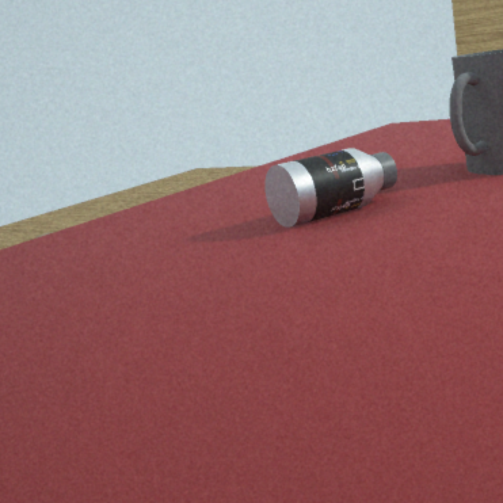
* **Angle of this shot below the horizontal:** 14 degrees
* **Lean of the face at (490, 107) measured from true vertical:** 2 degrees
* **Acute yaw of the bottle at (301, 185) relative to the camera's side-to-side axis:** 30 degrees
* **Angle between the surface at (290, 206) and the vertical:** 0 degrees
